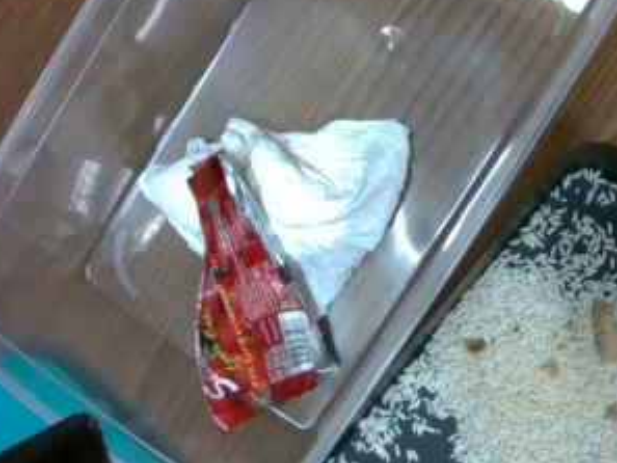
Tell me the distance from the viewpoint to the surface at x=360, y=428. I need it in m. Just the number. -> 0.370
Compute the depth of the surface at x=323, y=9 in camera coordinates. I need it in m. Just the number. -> 0.371
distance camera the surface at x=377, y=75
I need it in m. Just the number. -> 0.364
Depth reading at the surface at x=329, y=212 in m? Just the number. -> 0.343
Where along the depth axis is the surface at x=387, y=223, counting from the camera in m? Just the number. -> 0.348
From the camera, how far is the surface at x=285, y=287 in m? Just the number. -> 0.354
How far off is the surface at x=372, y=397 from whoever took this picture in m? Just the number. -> 0.367
